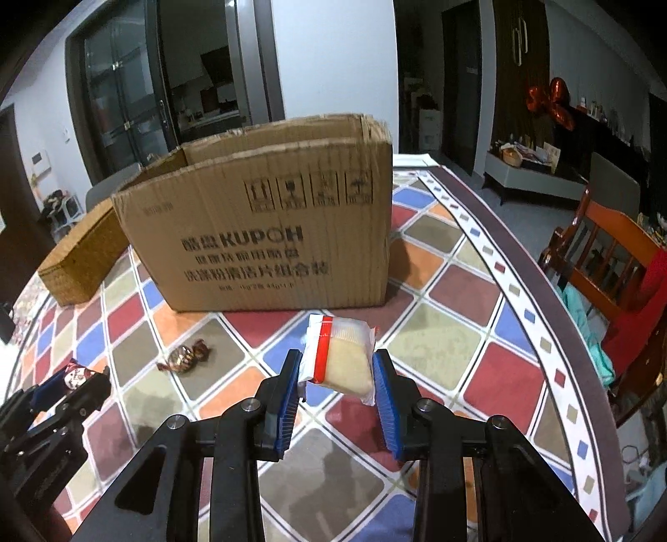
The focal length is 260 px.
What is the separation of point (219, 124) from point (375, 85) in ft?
8.327

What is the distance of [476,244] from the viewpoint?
292 mm

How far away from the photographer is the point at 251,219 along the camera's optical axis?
0.538 ft

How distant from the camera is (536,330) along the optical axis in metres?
0.194

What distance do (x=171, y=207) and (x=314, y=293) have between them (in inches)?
5.38

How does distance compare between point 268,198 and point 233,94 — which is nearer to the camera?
point 268,198

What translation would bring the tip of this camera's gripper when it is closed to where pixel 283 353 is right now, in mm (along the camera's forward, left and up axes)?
(78, 46, -19)

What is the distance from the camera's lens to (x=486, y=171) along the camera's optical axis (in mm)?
1904

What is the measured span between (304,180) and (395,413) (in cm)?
13.3

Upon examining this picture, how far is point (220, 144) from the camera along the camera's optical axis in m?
0.244

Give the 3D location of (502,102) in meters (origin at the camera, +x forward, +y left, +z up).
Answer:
(1.439, -1.420, 1.592)

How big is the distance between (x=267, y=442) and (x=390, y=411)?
1.53 inches

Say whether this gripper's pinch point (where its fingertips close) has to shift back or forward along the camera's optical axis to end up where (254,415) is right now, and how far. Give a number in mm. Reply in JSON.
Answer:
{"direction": "back", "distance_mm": 62}

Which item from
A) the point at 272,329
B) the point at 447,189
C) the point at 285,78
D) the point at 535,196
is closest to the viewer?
the point at 272,329

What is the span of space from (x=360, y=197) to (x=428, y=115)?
341.2 cm

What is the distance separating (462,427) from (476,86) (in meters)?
2.907

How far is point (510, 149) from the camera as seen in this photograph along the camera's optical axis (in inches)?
59.49

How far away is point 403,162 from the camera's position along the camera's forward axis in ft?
1.742

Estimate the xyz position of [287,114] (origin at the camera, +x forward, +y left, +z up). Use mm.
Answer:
(1062, 249, 866)

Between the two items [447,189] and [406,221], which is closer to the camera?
[406,221]

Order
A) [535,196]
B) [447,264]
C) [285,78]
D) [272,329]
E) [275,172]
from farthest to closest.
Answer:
1. [535,196]
2. [285,78]
3. [447,264]
4. [272,329]
5. [275,172]

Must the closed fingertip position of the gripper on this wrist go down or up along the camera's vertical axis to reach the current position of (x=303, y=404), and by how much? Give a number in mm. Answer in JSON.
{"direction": "down", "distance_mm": 50}

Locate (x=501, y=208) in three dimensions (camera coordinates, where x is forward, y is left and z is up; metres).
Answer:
(1.774, -1.381, 0.665)

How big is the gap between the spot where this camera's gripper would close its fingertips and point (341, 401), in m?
0.065

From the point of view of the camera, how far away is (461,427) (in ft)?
0.212

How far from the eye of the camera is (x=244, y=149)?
0.821 feet
